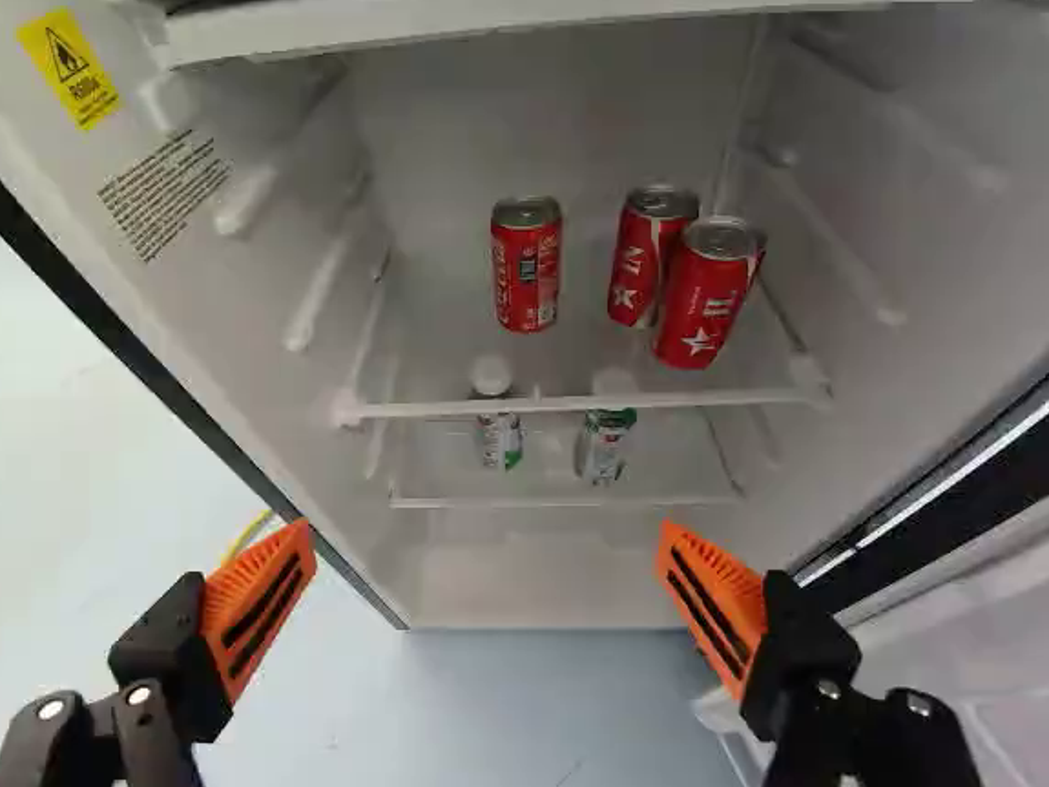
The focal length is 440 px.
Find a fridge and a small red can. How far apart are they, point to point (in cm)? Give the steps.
Fridge: at (256, 185), depth ≈ 25.5 cm
Small red can: at (714, 265), depth ≈ 28.8 cm
Offset in the image plane ≈ 28.9 cm
Depth offset = 28.8 − 25.5 = 3.3 cm
Distance = √(offset in the image plane² + depth offset²) = √(28.9² + 3.3²) = 29.1 cm
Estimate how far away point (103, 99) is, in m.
0.162
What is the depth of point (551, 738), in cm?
54.1
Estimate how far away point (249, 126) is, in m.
0.254
